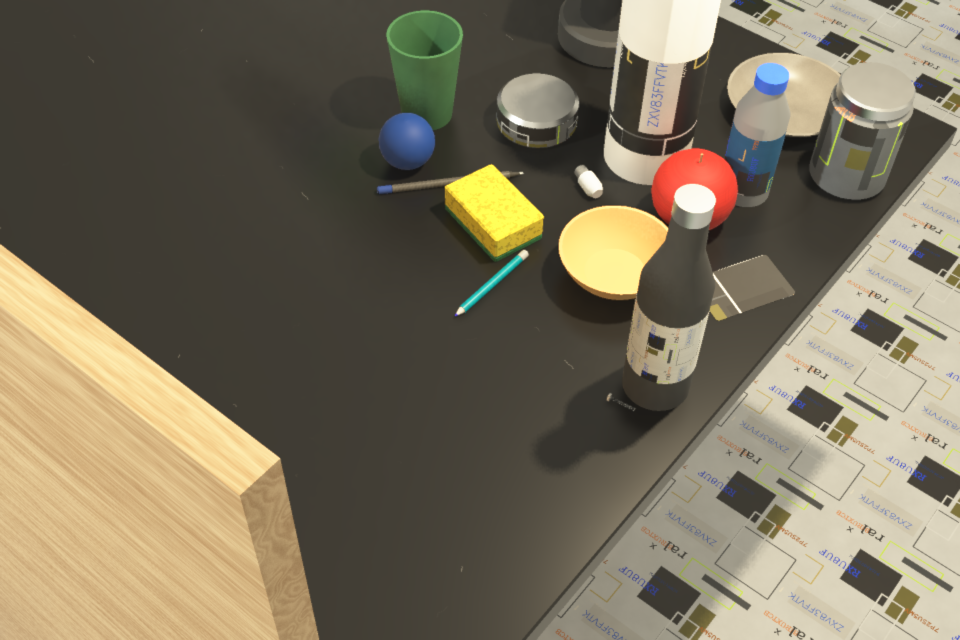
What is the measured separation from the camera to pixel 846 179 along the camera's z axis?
1.193 metres

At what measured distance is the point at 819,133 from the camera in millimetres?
1204

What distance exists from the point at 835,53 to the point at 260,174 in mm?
1783

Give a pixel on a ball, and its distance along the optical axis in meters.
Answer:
(406, 141), 1.195 meters

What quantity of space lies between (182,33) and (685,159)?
1.976 feet

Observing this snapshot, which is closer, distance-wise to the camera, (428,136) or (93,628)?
(93,628)

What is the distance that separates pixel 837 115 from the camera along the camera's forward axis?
45.46 inches

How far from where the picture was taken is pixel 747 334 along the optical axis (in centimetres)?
110.8

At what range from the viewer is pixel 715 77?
1335 mm

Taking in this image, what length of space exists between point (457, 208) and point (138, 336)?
322mm

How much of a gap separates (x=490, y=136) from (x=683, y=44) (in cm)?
25.4

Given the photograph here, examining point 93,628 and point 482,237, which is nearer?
point 93,628

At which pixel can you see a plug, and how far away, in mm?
[588, 182], 1206 mm

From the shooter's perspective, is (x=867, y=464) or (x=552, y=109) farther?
(x=867, y=464)

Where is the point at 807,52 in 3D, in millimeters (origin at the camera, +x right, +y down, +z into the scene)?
(714, -583, 2644)

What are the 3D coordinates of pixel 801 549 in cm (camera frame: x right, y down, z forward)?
(49.9, 35.6, 188.2)

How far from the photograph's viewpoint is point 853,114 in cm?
114.3

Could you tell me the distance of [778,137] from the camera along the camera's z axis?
1143 millimetres

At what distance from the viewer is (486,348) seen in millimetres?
1095
